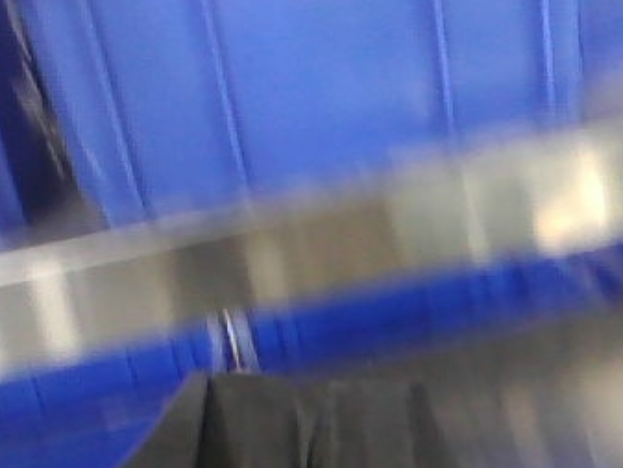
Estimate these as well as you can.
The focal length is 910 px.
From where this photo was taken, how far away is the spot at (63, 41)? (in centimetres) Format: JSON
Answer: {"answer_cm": 51.1}
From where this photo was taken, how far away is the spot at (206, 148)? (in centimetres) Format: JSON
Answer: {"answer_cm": 54.6}
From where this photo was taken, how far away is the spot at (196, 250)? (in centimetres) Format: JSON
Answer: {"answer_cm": 49.5}
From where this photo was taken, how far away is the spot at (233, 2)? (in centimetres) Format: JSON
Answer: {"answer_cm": 51.9}
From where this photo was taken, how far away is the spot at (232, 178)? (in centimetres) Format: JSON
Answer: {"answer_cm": 55.4}
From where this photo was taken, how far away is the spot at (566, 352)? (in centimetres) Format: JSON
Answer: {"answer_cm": 51.8}
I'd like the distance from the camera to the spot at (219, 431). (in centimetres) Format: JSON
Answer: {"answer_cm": 10.2}
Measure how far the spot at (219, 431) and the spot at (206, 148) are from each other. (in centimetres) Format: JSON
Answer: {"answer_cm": 45.3}
